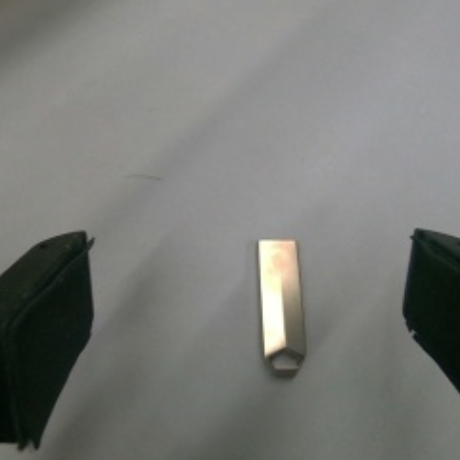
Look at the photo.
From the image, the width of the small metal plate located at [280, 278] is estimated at 1 cm.
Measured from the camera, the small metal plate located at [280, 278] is 12 cm away.
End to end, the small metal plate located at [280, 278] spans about 4 cm.
